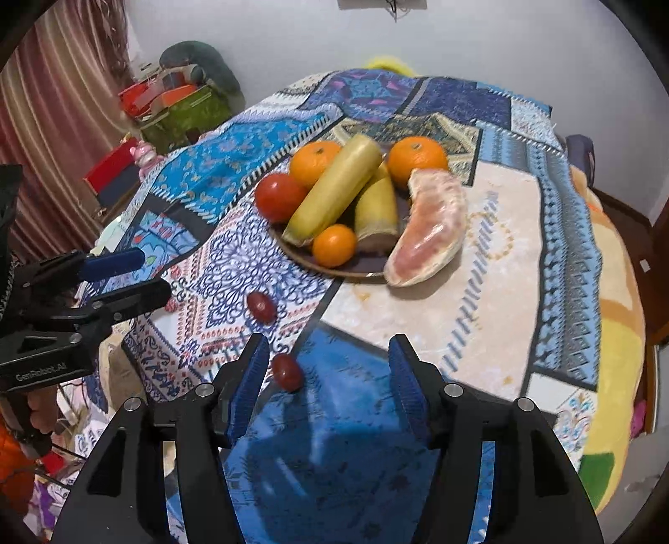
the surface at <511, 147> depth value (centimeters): 30
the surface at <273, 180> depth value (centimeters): 21
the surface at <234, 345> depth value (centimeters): 19
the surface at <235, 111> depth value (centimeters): 137
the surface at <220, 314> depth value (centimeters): 21
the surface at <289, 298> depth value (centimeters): 20
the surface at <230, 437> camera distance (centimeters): 6
